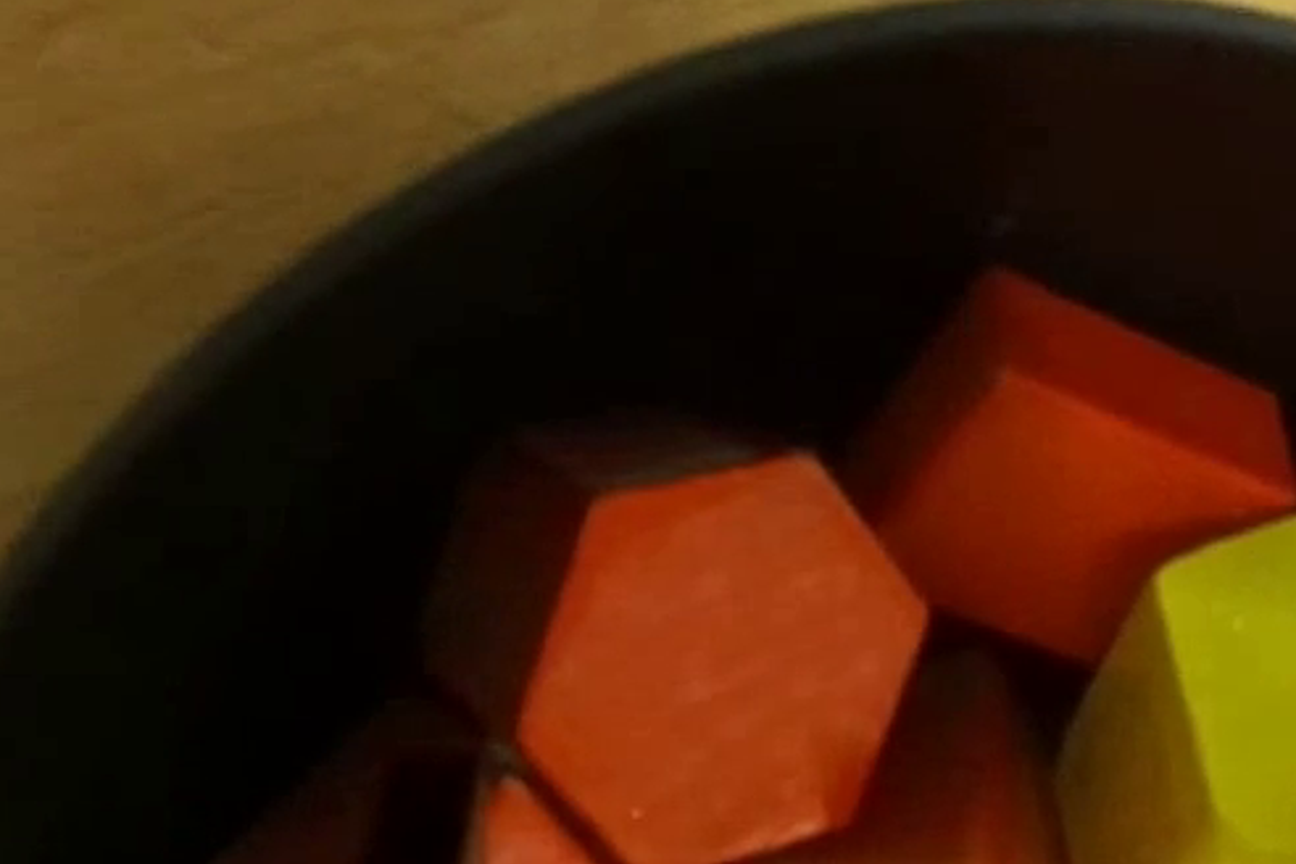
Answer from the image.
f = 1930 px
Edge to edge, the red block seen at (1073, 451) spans 30 mm.
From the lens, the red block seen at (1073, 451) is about 165 mm away.
